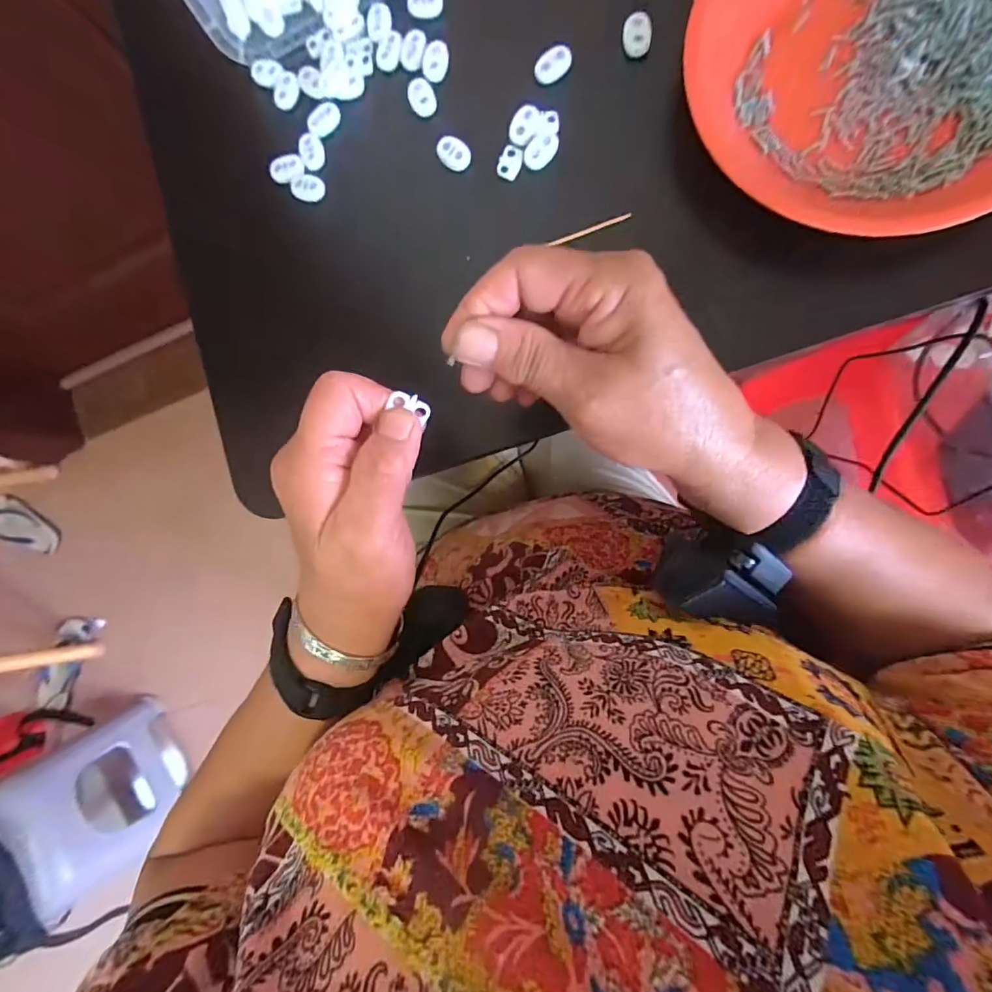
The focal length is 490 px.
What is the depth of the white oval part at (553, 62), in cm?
29.1
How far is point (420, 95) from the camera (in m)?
0.301
